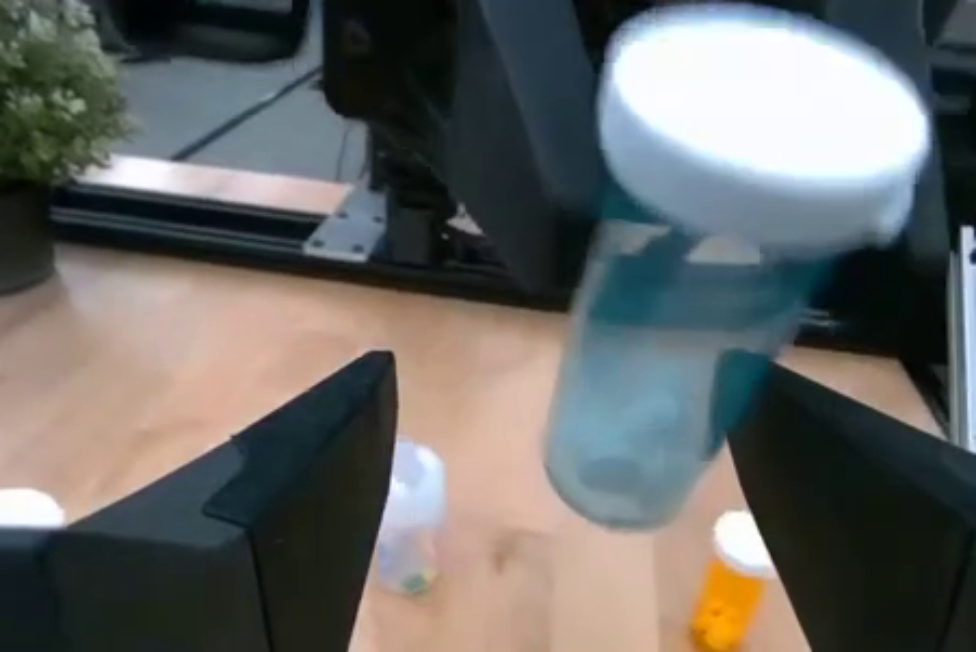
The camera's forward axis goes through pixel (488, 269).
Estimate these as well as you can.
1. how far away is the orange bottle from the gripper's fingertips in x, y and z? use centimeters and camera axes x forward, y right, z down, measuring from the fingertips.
[15.9, 8.6, 9.7]
